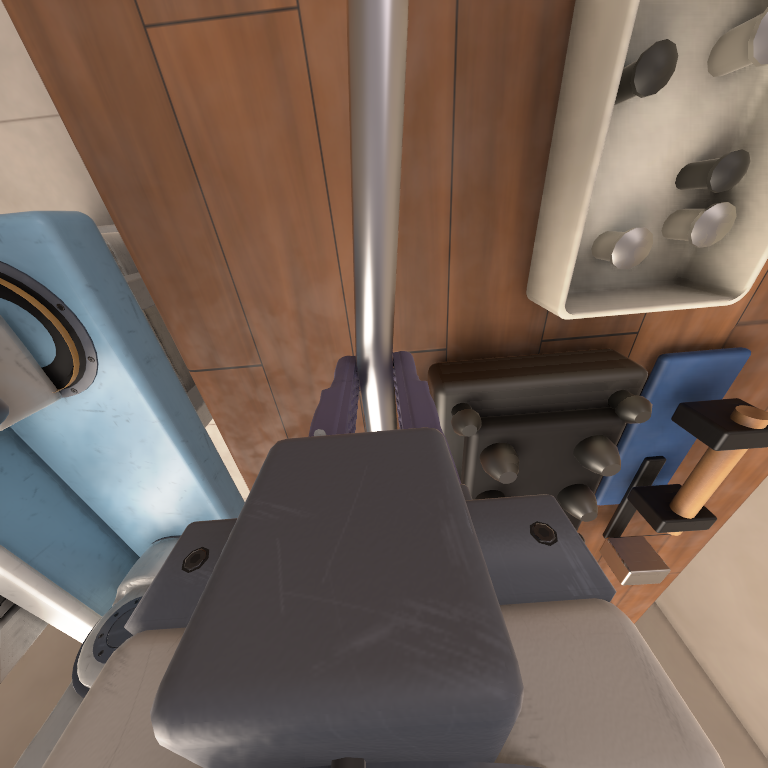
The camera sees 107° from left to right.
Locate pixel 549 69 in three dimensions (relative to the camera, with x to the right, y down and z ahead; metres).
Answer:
(0.102, -0.195, 0.176)

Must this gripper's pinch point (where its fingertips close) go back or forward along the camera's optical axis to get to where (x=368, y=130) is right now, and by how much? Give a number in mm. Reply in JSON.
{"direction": "back", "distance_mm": 69}

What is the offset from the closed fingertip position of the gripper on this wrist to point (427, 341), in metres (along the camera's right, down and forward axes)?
(0.046, -0.030, 0.100)

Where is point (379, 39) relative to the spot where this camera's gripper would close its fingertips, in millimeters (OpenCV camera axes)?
(3, -96, -81)

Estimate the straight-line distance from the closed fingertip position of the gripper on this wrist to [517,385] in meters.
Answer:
0.134

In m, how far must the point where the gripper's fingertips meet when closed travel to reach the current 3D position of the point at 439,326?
0.116

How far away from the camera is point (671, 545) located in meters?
0.460

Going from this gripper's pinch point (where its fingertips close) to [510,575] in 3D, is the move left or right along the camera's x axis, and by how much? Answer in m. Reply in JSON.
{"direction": "right", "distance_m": 0.026}

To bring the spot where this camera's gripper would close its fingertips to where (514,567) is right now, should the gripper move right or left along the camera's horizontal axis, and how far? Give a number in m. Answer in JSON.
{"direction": "right", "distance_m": 0.027}

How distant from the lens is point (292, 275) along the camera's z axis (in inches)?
9.27

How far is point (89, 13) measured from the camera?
161mm

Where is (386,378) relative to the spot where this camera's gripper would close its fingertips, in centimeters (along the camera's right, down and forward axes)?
(0.6, 0.7, -1.7)

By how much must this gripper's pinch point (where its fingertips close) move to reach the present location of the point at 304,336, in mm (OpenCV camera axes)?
(-69, -34, 95)

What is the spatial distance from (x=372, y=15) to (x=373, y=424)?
0.516 ft

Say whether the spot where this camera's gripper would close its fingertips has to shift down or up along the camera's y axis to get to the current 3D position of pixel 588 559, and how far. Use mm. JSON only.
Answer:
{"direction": "down", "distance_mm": 41}

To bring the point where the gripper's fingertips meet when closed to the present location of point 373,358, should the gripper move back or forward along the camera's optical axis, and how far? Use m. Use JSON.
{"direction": "back", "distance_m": 0.025}

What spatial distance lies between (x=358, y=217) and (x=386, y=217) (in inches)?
0.45

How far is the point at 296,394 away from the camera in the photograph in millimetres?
296

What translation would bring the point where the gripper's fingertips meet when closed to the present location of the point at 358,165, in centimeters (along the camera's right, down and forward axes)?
(-0.5, -7.1, -6.3)
